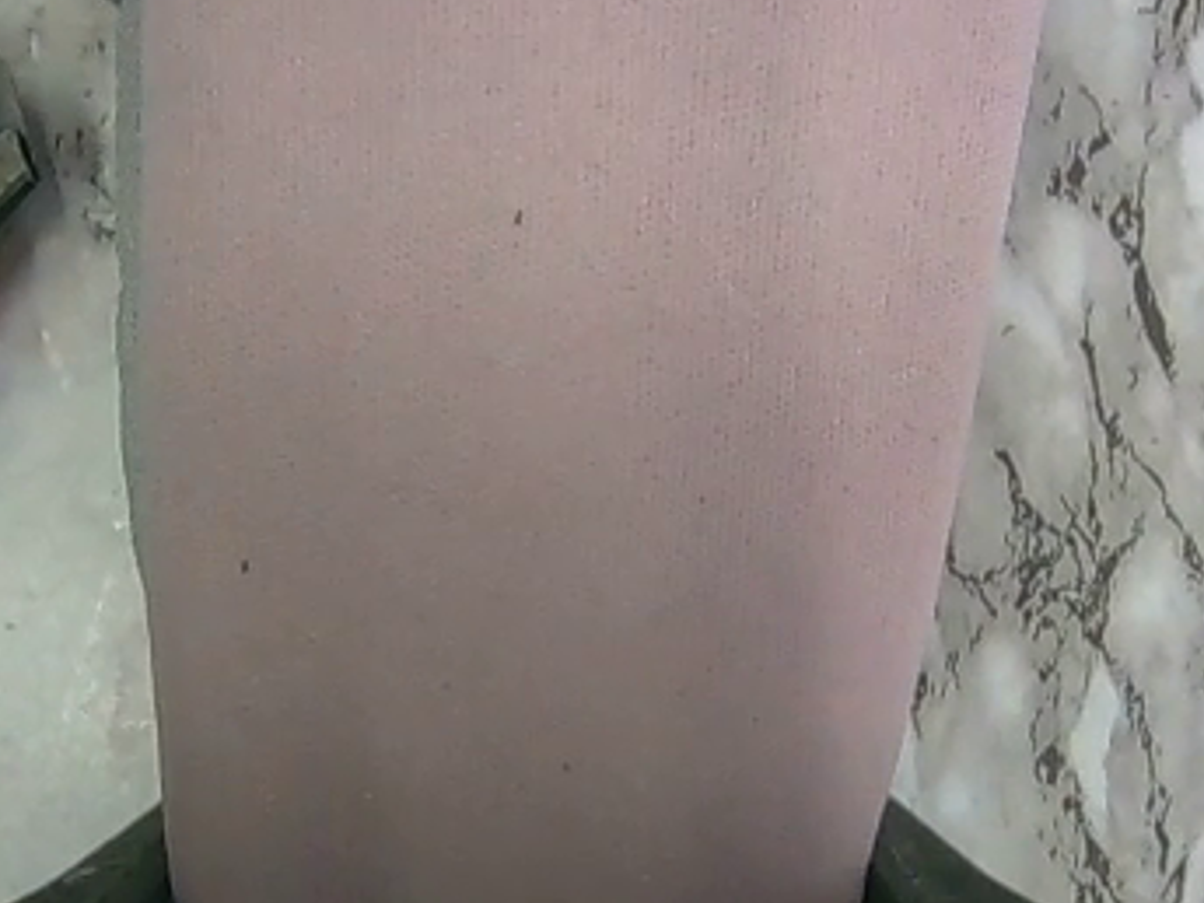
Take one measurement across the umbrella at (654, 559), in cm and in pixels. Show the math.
Physical size ≈ 6.2 cm
Edge pixels: (139, 543), (940, 568)
Apparent size = √((940 − 139)² + (568 − 543)²) = 801 px
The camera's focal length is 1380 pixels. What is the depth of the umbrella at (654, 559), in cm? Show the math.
Distance from the camera = focal length × physical size ÷ apparent size = 1380 × 6.2 ÷ 801 = 10.7 cm
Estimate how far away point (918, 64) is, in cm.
9.6
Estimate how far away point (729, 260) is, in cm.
9.6
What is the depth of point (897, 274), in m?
0.099
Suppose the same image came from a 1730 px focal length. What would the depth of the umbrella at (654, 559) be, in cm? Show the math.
Distance from the camera = focal length × physical size ÷ apparent size = 1730 × 6.2 ÷ 801 = 13.4 cm
